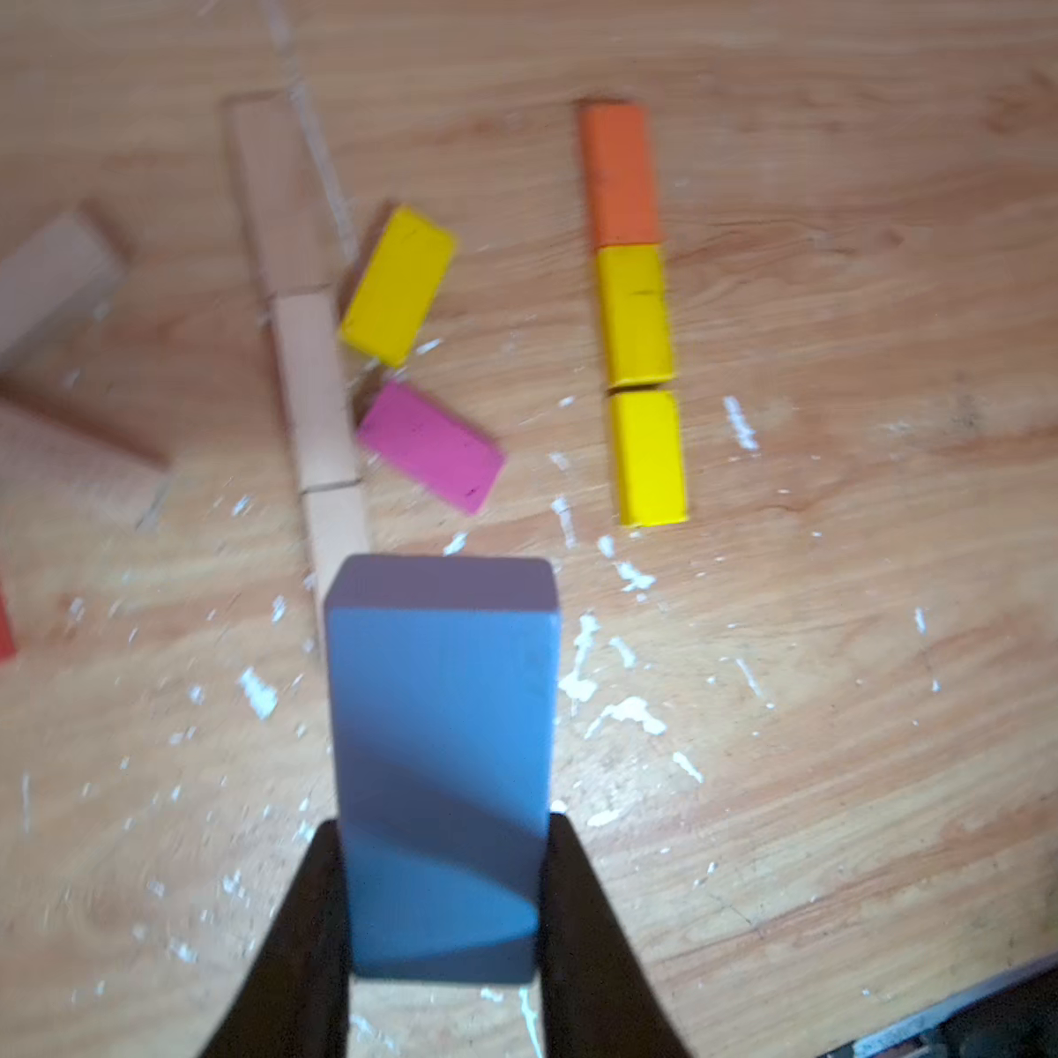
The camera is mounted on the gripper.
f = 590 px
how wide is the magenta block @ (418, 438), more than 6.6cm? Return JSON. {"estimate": false}
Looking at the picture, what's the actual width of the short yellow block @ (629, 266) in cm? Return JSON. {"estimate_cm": 3.0}
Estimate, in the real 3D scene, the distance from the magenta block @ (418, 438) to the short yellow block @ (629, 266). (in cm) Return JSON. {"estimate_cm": 12.4}
